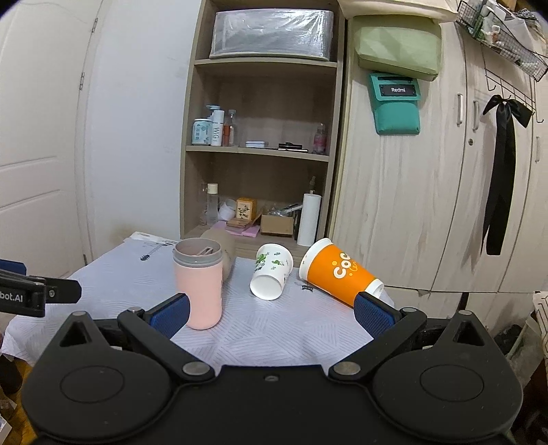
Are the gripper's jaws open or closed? The gripper is open.
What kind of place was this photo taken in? It looks like an indoor room with a covered table, open shelves and pale cabinets.
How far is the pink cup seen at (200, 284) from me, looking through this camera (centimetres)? ~28.1 cm
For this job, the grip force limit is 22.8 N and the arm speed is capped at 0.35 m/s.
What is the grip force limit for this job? The grip force limit is 22.8 N.
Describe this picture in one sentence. A black gripper with blue pads faces a cloth-covered table holding a pink cup, a white cup with a green pattern and an orange cup on its side, with shelves and cabinets behind.
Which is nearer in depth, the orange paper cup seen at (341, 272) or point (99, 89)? the orange paper cup seen at (341, 272)
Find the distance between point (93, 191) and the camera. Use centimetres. ~119.6 cm
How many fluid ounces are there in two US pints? Two US pints are 32 US fluid ounces.
